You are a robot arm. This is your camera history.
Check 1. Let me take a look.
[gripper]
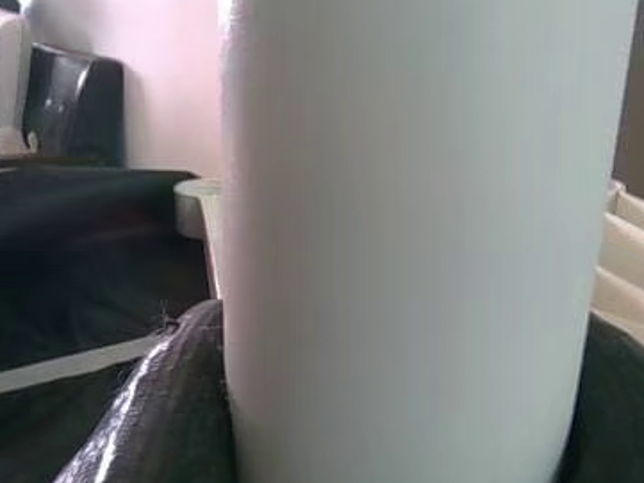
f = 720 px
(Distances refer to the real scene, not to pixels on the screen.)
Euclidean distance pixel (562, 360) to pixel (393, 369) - 0.7 inches
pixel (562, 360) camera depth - 2.6 inches
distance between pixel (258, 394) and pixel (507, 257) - 1.0 inches
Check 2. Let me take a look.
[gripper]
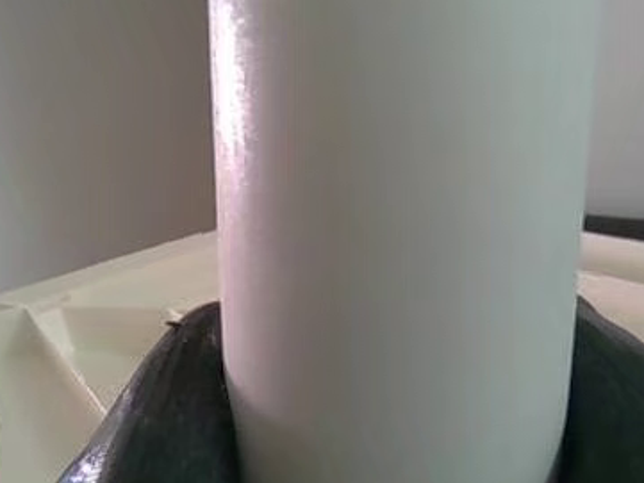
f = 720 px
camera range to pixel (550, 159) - 2.5 inches
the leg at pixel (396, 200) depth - 2.3 inches
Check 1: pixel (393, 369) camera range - 2.4 inches
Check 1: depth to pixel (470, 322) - 2.4 inches
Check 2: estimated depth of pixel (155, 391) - 2.8 inches
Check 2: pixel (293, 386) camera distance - 2.5 inches
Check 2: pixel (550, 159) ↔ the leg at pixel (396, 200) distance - 0.6 inches
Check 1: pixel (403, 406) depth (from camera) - 2.4 inches
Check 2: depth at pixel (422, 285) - 2.4 inches
